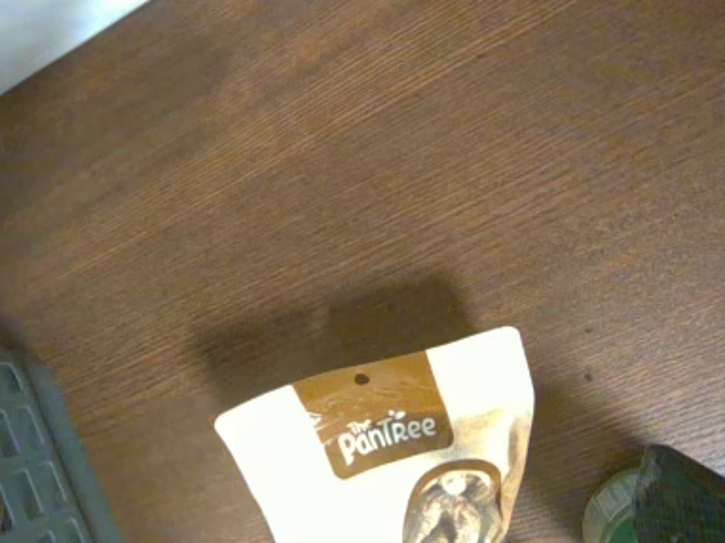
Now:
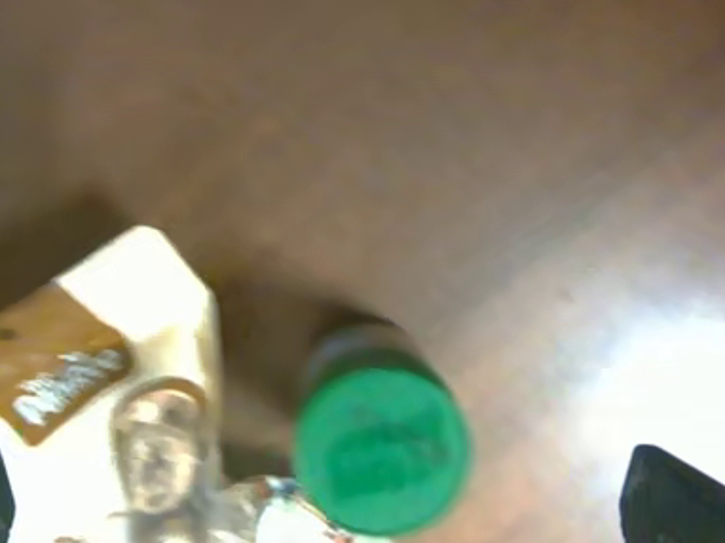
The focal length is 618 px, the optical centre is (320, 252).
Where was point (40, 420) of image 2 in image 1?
[349, 457]
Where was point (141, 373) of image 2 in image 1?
[458, 449]
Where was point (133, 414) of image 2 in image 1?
[443, 483]
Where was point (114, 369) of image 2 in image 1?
[430, 436]
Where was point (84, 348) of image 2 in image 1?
[413, 411]
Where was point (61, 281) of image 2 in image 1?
[428, 352]
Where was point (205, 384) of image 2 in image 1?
[506, 479]
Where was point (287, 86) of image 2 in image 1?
[645, 235]
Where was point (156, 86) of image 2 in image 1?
[525, 206]
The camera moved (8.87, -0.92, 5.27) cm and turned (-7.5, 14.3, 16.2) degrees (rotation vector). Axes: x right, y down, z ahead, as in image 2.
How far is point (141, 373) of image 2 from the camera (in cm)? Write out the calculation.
In image 1: (458, 449)
Lens distortion: small
Corrected for the turn = (458, 449) rotated by (7.5, -14.3, -16.2) degrees = (337, 337)
Disparity in x = 337 - 141 = 196 px
Pixels from centre = 337 - 320 = 17 px
Depth = (focal length × move right - pixels from centre × move ahead) / disparity = (618 × 8.87 - 17 × 5.27) / 196 = (5481.66 - 89.59) / 196 = 5392.07 / 196 = 27.5 cm
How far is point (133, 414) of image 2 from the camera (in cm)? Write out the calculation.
In image 1: (443, 483)
Lens distortion: small
Corrected for the turn = (443, 483) rotated by (7.5, -14.3, -16.2) degrees = (332, 371)
Disparity in x = 332 - 133 = 199 px
Pixels from centre = 332 - 320 = 12 px
Depth = (focal length × move right - pixels from centre × move ahead) / disparity = (618 × 8.87 - 12 × 5.27) / 199 = (5481.66 - 63.24) / 199 = 5418.42 / 199 = 27.2 cm
